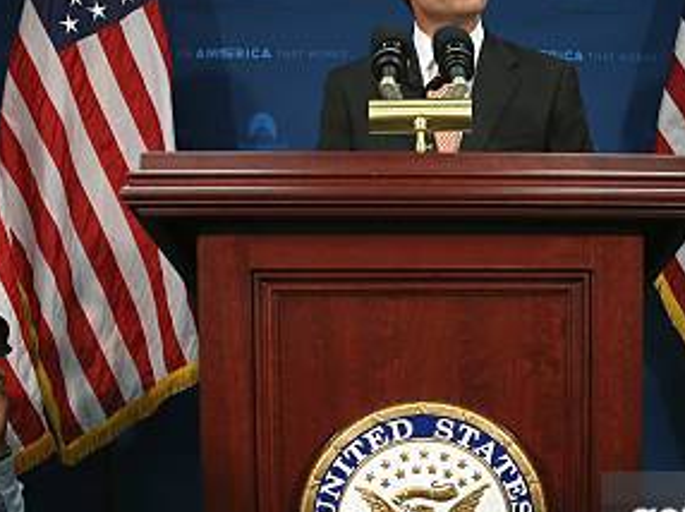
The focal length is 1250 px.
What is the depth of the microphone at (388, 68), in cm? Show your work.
Edges: (388, 28), (388, 100)
Real size parallel to the image plane ~ 7.8 cm
Size in pixels = 100 - 28 = 72 px
Distance from the camera = focal length * real size / size in pixels = 1250 * 7.8 / 72 = 135.4 cm
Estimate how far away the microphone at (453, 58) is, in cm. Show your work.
Edges: (450, 26), (460, 98)
Real size parallel to the image plane ~ 7.9 cm
Size in pixels = sqrt((460 - 450)**2 + (98 - 26)**2) = 73 px
Distance from the camera = focal length * real size / size in pixels = 1250 * 7.9 / 73 = 135.3 cm
